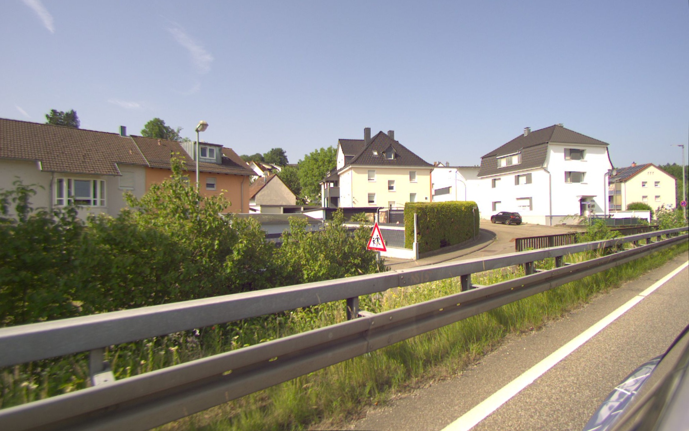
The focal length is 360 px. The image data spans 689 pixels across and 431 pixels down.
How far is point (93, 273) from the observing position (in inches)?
153

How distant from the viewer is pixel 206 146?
3008 centimetres

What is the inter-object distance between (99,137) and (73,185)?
6413 millimetres

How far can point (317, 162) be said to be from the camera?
7456 centimetres

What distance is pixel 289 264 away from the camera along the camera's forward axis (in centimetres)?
607

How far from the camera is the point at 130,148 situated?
1038 inches

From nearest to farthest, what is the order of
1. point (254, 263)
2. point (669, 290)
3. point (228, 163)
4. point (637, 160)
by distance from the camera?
point (254, 263) < point (669, 290) < point (228, 163) < point (637, 160)

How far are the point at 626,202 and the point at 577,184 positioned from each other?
3446cm

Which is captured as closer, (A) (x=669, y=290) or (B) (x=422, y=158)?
(A) (x=669, y=290)

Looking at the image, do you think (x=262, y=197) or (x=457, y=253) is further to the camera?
(x=262, y=197)

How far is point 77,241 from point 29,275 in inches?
20.6

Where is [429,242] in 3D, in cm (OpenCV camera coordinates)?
(600, 198, 2375)

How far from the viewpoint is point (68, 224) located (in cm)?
394

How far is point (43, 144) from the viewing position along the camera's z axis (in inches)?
895

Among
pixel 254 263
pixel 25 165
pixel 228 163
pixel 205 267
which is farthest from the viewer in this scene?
pixel 228 163

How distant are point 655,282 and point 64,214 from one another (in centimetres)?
1071

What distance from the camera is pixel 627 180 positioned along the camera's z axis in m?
68.0

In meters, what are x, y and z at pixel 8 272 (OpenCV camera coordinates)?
(-3.15, 0.56, 3.39)

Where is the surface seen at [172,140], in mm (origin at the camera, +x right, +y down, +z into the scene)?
(-14690, -5968, 31345)

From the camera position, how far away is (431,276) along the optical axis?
1763 centimetres

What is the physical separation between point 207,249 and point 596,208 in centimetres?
5326

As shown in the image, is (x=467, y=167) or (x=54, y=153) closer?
(x=54, y=153)

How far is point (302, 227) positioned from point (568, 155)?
48887 millimetres
